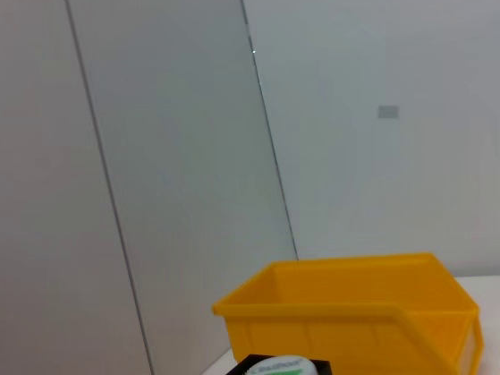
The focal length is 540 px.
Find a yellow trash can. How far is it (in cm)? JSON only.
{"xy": [348, 312], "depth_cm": 46.2}
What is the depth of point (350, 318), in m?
0.463
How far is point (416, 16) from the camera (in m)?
0.794
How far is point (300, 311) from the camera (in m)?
0.486
